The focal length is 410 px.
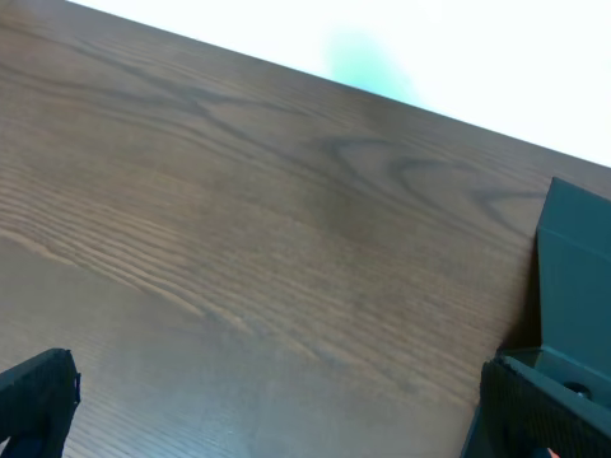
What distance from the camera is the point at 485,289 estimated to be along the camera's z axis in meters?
0.49

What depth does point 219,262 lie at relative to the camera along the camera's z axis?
0.48 meters

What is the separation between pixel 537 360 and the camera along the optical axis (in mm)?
388

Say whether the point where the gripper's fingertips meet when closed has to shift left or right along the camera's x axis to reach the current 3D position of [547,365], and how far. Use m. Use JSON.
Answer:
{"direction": "right", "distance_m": 0.227}

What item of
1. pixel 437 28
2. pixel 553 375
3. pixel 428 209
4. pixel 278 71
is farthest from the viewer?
pixel 278 71

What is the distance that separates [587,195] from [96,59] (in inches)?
26.60

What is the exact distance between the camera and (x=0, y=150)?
1.655 feet

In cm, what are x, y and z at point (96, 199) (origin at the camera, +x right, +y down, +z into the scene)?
(-25.7, -3.7, 49.1)

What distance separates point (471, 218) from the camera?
0.52 m

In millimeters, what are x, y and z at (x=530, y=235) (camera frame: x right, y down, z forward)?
(270, 8, 514)

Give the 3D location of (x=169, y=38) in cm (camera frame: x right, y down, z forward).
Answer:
(-19.5, -27.2, 57.9)

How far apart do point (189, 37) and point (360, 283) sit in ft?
1.38

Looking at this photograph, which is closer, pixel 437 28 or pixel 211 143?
pixel 437 28

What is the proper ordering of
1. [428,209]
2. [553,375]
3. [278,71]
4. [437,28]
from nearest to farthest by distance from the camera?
[553,375] < [437,28] < [428,209] < [278,71]

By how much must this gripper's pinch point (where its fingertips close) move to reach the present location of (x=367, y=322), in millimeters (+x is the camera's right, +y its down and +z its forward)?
(74, 70, 371)

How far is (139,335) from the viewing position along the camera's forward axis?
443 millimetres

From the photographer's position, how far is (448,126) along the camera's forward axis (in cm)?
55.9

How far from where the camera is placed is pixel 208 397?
16.84 inches

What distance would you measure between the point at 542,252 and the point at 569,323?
9.8 centimetres

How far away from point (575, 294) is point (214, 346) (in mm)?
388

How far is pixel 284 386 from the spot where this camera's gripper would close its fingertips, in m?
0.37

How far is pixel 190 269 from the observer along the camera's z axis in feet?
1.55

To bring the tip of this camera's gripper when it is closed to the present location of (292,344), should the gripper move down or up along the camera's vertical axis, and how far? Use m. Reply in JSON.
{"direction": "down", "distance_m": 0.092}

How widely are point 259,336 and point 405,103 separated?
1.184ft

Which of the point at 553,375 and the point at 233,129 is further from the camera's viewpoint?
the point at 233,129

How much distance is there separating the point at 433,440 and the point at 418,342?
98 millimetres

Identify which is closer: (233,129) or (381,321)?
(381,321)
